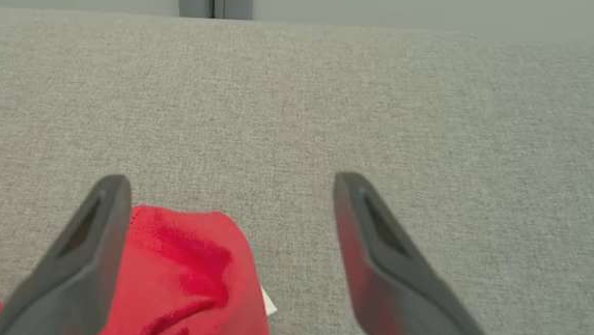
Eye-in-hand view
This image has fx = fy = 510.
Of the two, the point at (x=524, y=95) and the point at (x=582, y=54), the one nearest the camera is the point at (x=524, y=95).
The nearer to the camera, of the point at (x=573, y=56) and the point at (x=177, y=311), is the point at (x=177, y=311).
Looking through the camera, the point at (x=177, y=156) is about 27 cm away.
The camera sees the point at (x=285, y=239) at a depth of 25 cm.
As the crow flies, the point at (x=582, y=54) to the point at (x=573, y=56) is 1 cm.
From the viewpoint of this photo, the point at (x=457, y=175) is 29 cm away.
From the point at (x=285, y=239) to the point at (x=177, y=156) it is 7 cm.
